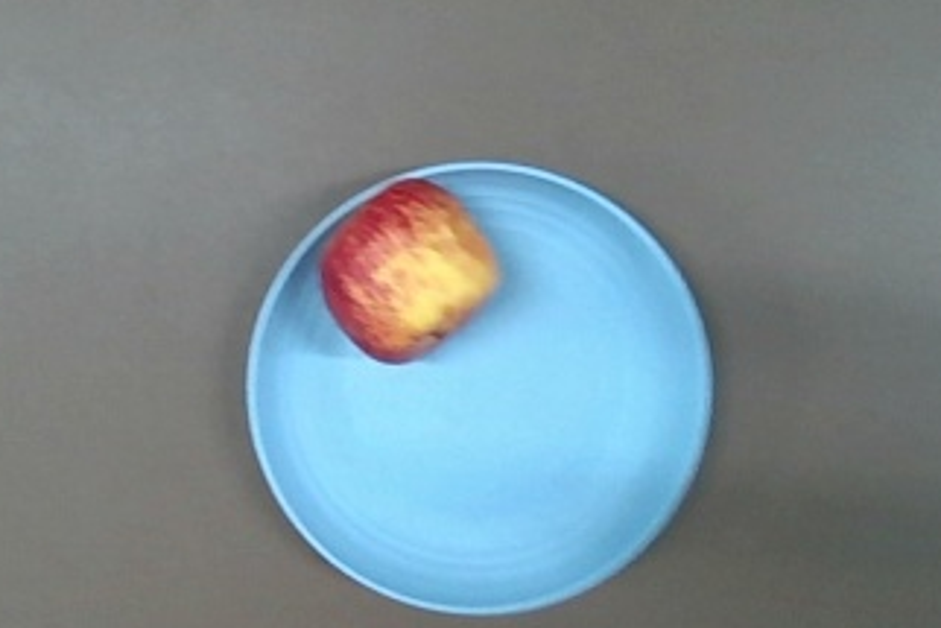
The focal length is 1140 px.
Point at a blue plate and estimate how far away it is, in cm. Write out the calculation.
Location: (483, 477)
Edges: (249, 388), (711, 388)
Size in pixels = 711 − 249 = 462 px
Actual size ≈ 20.4 cm
Distance = focal length × actual size ÷ size in pixels = 1140 × 20.4 ÷ 462 = 50.3 cm
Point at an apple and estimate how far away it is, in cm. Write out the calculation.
Location: (410, 267)
Edges: (344, 332), (466, 210)
Size in pixels = √((466 − 344)² + (332 − 210)²) = 173 px
Actual size ≈ 6.9 cm
Distance = focal length × actual size ÷ size in pixels = 1140 × 6.9 ÷ 173 = 45.5 cm
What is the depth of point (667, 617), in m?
0.526
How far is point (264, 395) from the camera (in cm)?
51.4
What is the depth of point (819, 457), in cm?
51.0
